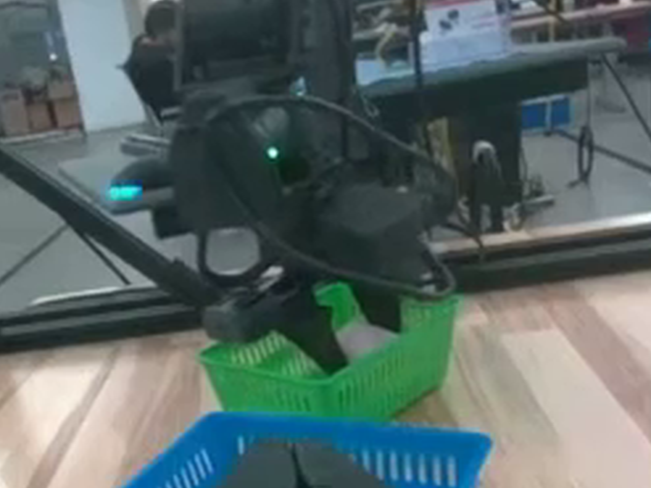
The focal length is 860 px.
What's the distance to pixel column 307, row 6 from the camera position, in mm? About 511 mm.
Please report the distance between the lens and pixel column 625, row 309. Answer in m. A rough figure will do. About 0.68 m.
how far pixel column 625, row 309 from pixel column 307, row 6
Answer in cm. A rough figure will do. About 35 cm.
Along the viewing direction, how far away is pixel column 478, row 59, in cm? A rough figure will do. About 130 cm.
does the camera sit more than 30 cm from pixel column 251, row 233 Yep.
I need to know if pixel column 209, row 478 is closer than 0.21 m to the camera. Nope.
